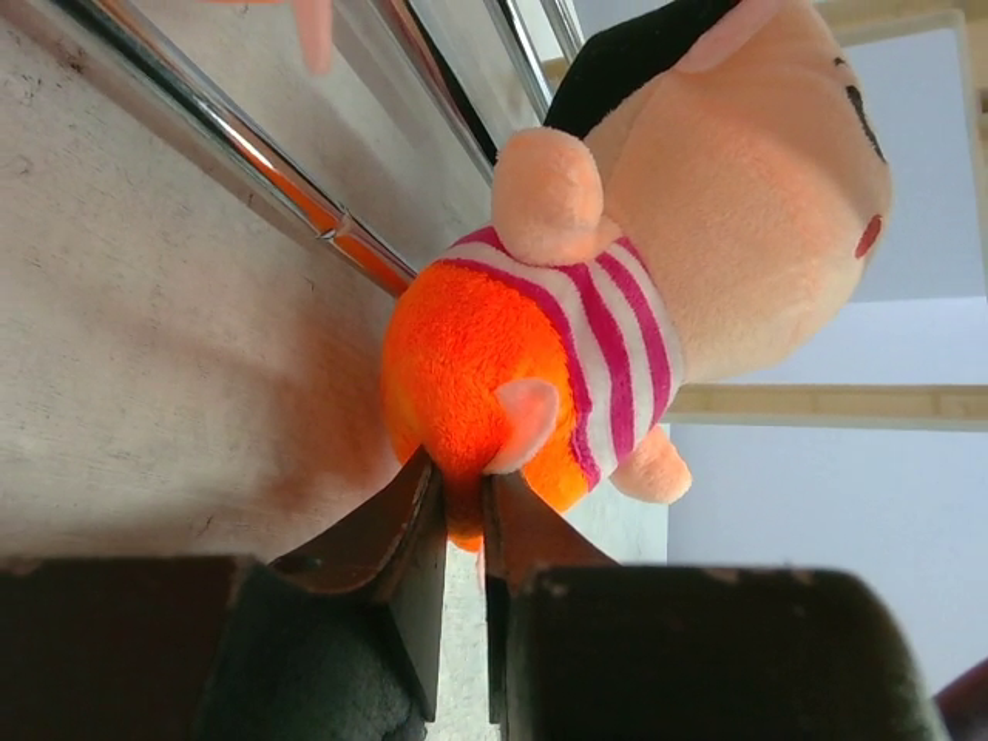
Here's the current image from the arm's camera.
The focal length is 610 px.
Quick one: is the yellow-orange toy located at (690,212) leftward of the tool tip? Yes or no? No
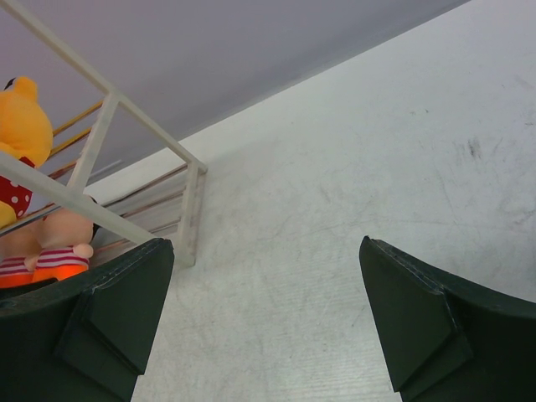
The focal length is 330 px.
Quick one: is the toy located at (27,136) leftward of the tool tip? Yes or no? Yes
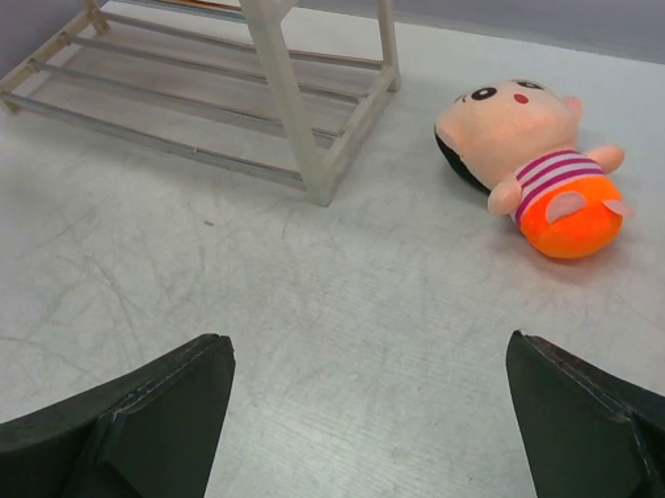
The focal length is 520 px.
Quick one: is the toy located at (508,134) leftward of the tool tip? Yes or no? No
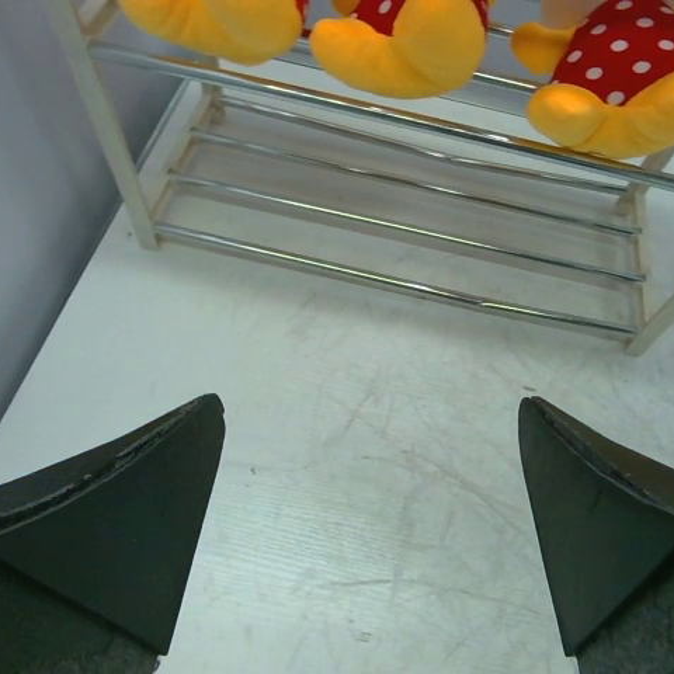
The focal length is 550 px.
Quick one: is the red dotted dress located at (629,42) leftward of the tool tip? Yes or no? No
